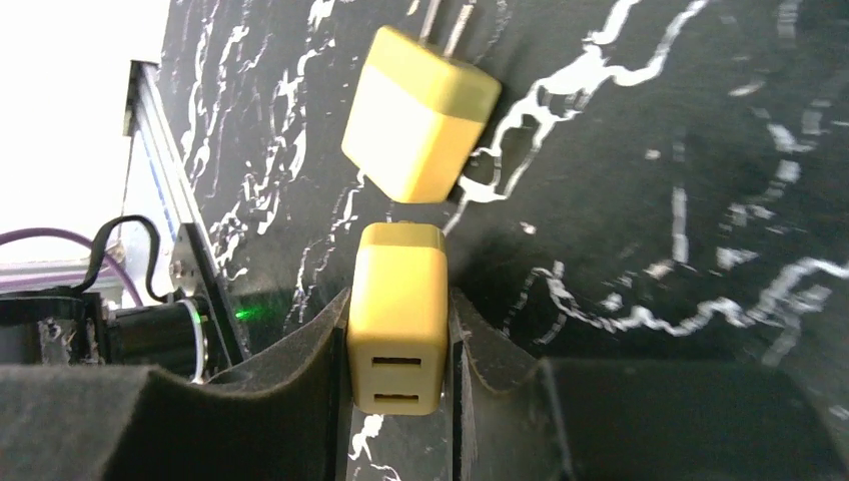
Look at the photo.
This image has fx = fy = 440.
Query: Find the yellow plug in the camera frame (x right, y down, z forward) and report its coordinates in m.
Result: (-0.001, -0.039, 0.127)
